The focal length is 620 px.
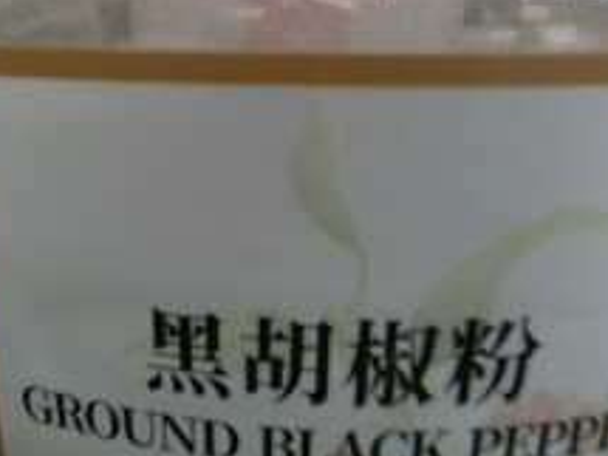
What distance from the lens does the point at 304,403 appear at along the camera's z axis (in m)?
0.042

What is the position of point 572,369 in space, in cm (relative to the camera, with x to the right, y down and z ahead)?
(1.8, 0.9, 4.4)

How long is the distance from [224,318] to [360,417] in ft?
0.038

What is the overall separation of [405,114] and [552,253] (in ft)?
0.043

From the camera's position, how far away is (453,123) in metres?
0.036

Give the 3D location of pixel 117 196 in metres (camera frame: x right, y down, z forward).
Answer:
(-0.012, -0.002, 0.038)

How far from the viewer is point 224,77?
0.035 meters

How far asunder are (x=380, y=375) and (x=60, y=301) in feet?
0.074

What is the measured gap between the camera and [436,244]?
0.126 ft

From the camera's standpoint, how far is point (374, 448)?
0.144 feet

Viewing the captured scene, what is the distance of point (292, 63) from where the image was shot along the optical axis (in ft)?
0.114

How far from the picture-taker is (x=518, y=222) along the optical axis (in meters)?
0.039

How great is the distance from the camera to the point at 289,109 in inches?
1.38

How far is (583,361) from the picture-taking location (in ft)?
0.143

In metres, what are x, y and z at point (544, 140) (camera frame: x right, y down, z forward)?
(0.014, -0.005, 0.037)

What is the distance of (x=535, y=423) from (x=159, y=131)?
0.106ft
